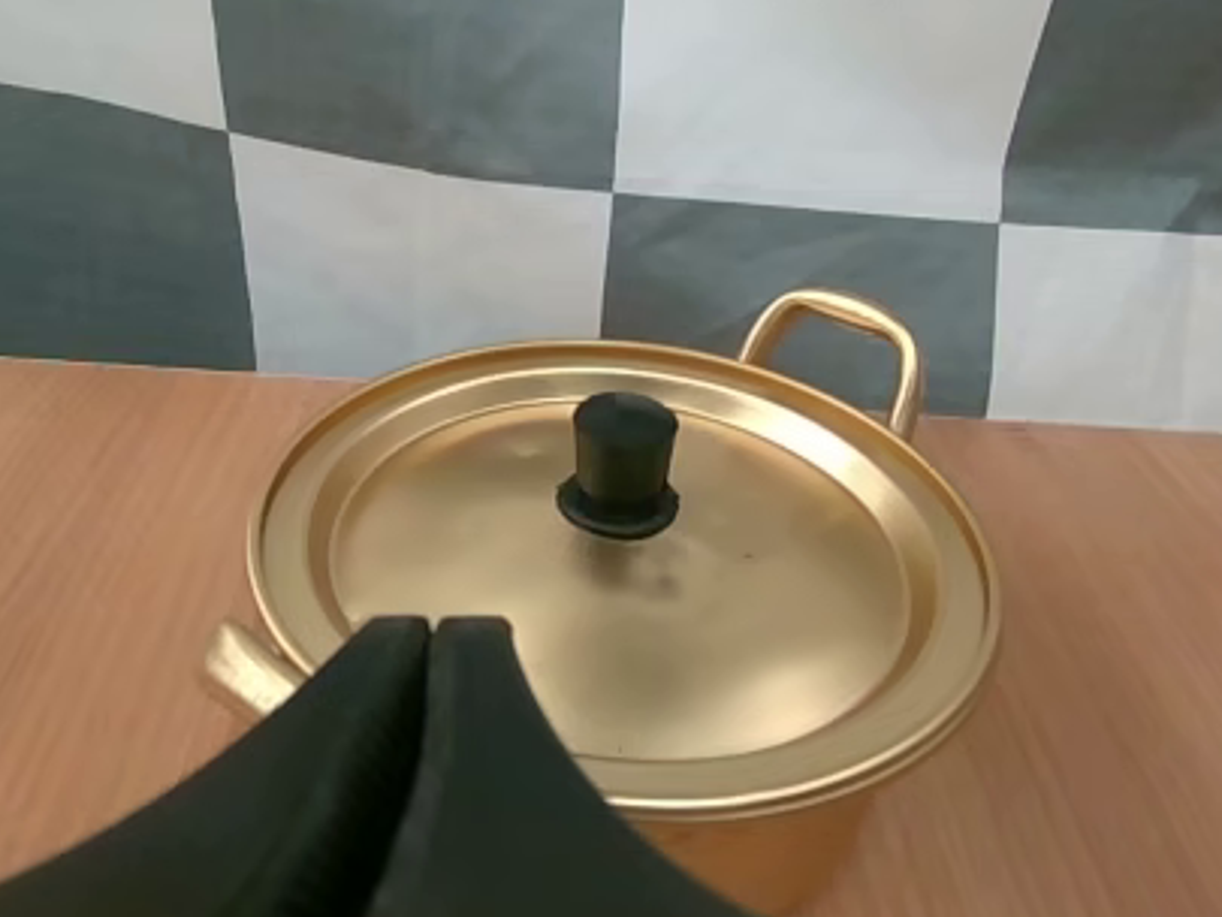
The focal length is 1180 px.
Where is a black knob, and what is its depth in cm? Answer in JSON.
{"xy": [620, 493], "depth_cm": 26.3}
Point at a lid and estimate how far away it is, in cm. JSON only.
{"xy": [740, 583], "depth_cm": 25.4}
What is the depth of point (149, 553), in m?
0.360
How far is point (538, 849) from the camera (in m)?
0.070
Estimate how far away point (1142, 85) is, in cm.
43.9
